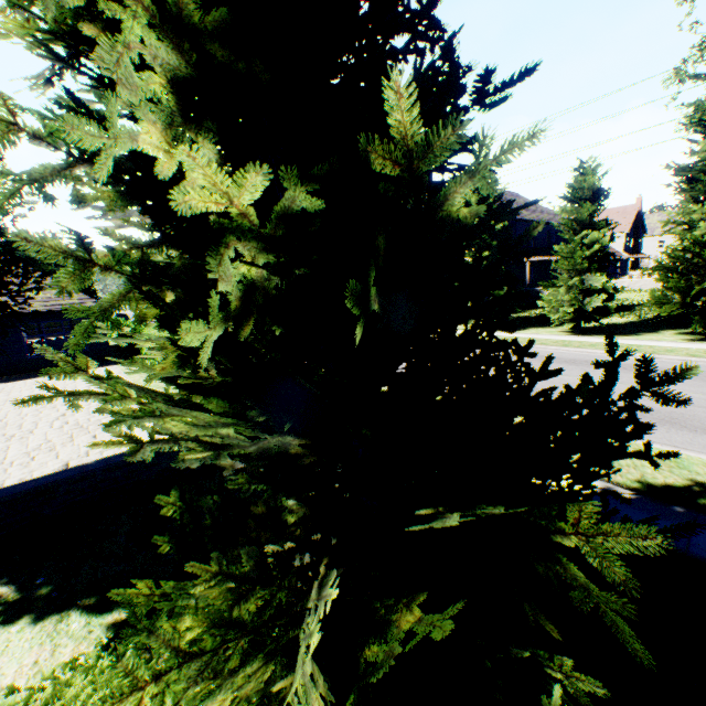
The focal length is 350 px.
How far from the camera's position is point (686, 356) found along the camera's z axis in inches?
515

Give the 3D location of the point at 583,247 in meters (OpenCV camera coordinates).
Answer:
(11.84, -5.42, 18.17)

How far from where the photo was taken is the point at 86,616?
13.7 ft

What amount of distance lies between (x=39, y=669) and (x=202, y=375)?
3.86m

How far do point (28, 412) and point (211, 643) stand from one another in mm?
15035

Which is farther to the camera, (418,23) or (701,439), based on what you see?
(701,439)

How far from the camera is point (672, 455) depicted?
2109 millimetres

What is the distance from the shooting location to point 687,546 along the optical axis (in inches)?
174

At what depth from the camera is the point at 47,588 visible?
4.64 m

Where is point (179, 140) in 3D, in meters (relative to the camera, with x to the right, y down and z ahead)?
(-0.93, -1.13, 1.88)

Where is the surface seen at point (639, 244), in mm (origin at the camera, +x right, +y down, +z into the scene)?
(47389, -17988, 58438)

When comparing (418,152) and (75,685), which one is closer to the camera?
(418,152)

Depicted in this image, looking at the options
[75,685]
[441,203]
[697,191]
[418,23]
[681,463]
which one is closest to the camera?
[441,203]

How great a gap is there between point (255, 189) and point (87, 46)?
7.17 ft

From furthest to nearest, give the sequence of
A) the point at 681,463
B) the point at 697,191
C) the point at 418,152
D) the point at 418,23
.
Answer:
the point at 697,191 > the point at 681,463 > the point at 418,23 > the point at 418,152

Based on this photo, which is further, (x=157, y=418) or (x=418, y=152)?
(x=157, y=418)

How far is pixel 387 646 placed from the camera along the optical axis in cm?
181

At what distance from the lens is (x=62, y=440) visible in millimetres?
9719

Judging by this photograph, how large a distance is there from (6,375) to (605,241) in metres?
33.2

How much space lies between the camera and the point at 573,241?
61.2 feet

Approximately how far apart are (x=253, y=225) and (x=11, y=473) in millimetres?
10160

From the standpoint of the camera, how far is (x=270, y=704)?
2.52 metres

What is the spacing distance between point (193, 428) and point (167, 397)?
69cm
